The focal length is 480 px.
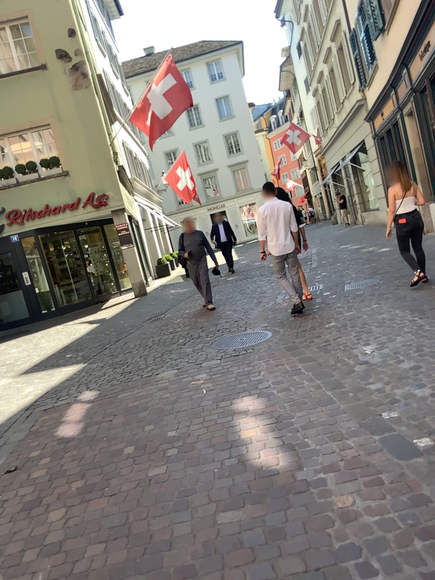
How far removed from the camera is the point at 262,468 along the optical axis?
8.57 ft

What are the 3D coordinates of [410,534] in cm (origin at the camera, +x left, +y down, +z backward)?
(-75, 97, -189)

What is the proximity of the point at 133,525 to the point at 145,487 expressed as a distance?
0.36 metres

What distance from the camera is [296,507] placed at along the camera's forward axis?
2203 mm

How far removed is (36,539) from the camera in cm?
245

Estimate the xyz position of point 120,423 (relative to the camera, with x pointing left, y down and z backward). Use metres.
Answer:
(0.78, 1.07, -3.81)

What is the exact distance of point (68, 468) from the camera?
3.20 meters

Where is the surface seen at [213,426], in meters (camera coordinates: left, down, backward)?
(0.04, 0.95, -3.34)

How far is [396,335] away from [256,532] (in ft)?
9.20

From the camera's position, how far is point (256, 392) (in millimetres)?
3822

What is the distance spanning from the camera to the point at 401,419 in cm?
283

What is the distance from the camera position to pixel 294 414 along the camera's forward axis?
10.6ft

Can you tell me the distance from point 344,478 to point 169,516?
0.87 meters

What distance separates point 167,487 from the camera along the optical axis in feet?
8.67

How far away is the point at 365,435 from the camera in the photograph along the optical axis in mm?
2742
